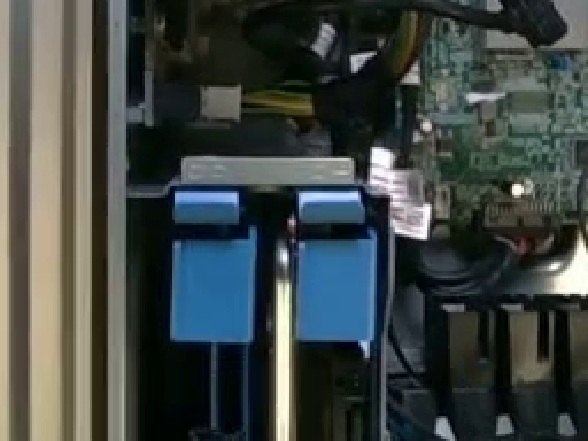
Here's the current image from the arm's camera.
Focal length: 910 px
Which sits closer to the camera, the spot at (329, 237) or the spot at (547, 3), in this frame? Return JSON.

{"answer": "spot at (329, 237)"}

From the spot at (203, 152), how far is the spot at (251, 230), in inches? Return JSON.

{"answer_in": 1.9}

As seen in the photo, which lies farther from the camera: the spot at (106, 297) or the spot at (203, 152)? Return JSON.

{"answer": "spot at (203, 152)"}

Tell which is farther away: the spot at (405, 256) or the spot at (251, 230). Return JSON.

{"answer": "spot at (405, 256)"}

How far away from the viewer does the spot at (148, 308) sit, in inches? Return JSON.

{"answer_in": 10.2}

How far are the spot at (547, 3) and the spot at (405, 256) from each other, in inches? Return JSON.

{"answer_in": 4.9}

